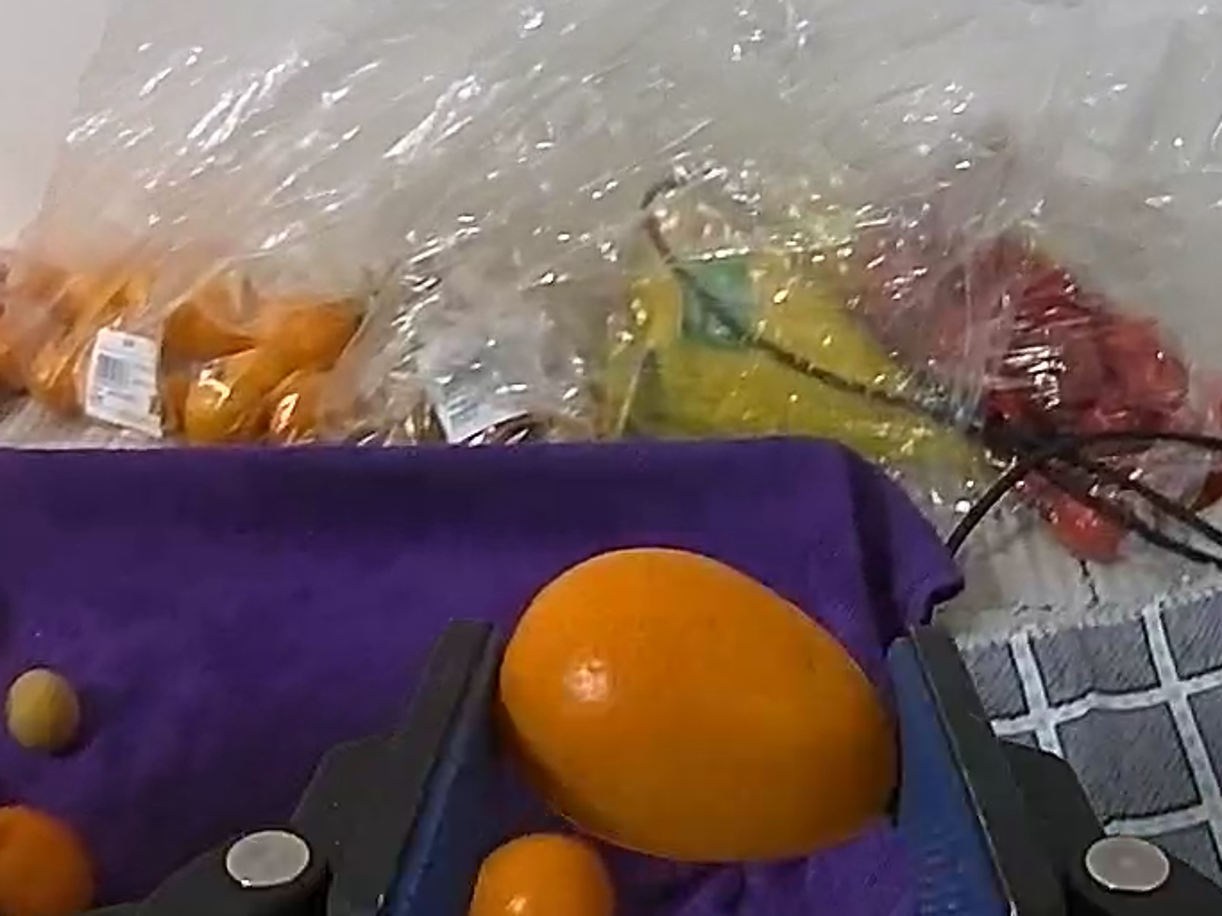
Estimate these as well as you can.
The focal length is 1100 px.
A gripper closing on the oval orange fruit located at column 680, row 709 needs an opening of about 3.8 cm.
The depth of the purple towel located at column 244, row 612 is 32.7 cm.
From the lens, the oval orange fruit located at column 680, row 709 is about 10.0 cm away.
